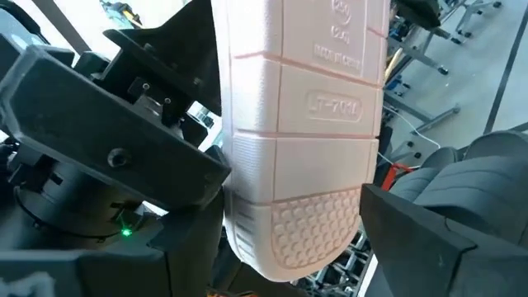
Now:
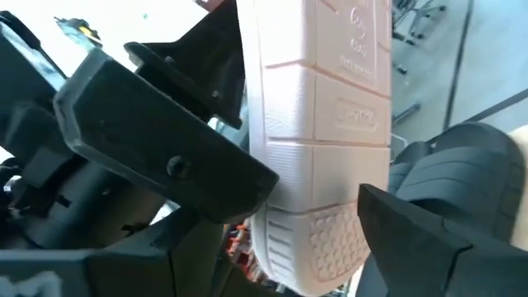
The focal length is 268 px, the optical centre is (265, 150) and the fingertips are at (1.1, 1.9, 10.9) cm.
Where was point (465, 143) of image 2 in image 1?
[499, 152]
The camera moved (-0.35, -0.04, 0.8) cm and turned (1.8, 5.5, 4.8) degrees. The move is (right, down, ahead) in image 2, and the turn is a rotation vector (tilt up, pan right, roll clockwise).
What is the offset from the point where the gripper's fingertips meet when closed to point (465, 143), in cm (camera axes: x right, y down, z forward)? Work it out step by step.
Same point in image 1: (499, 152)
Lens distortion: small
Without the rotation = (499, 152) rotated by (-1.8, -5.5, -4.8) degrees = (457, 143)
Shift in x = 457 - 465 = -8 px, too small to triangulate
Estimated depth ≈ 26.3 cm
Right of the camera ≈ 19.9 cm
Down from the camera ≈ -0.7 cm
Offset = (right, down, depth) - fingertips = (19.9, -0.7, 26.3) - (1.1, 1.9, 10.9) = (18.8, -2.6, 15.4) cm
Between the fingers? no
